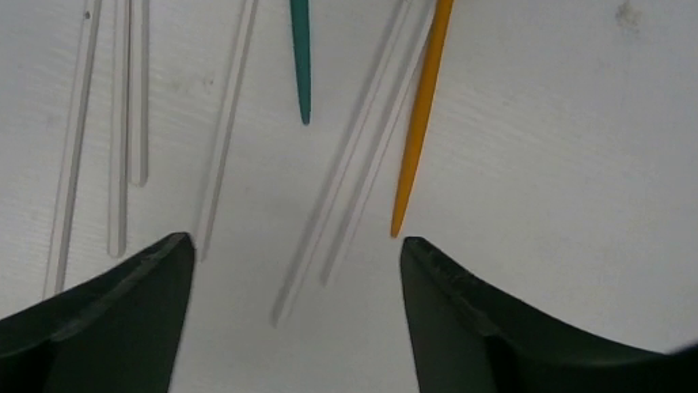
1. How far to the side of the end effector does the teal utensil handle seen at [296, 0] lie? In cm, please. Positive means right.
-0.5
2. Report the distance the teal utensil handle seen at [296, 0] lies ahead of the fingertips along the gripper's heading. In cm, please.
14.3
